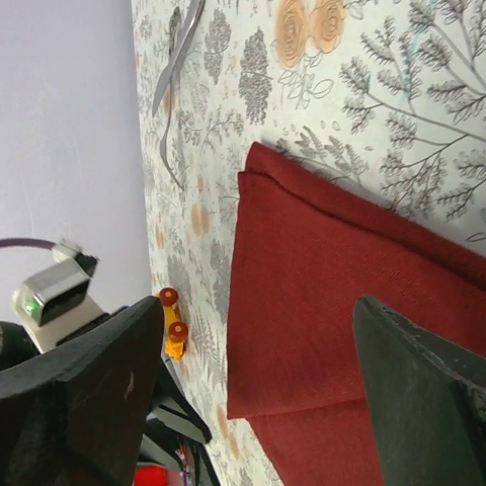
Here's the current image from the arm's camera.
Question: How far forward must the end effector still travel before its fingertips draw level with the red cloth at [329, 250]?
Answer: 65 mm

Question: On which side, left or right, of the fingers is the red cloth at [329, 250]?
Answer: Right

